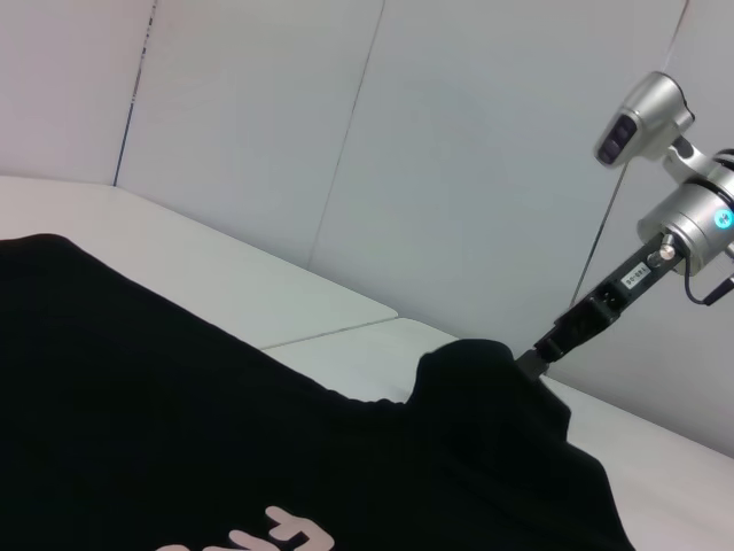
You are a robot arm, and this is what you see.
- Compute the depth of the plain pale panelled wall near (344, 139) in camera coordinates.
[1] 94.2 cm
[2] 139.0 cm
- [1]
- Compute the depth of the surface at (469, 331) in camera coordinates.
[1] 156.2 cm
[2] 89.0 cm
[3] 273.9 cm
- [2]
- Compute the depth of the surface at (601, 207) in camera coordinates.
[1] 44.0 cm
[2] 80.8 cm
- [2]
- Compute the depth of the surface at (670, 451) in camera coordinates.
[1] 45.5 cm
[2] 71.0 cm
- [2]
